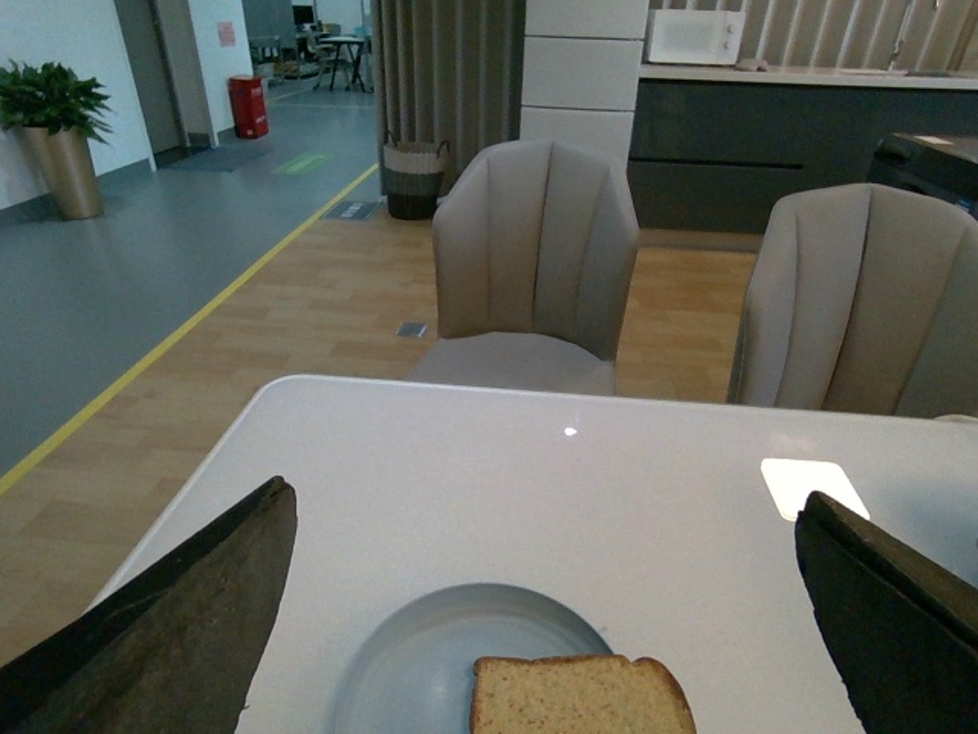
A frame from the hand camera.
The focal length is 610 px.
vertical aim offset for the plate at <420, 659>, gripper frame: 13 inches down
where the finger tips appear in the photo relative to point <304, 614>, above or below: above
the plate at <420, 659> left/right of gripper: left
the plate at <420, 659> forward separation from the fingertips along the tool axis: 8 inches
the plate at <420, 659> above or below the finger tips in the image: below
